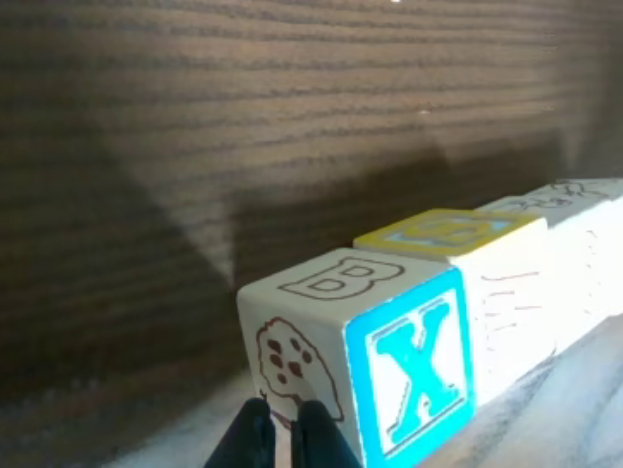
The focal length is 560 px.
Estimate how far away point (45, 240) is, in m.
0.085
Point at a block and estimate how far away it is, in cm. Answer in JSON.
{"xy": [355, 319], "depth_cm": 8.4}
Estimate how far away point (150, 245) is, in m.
0.095
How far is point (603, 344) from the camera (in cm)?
20.6
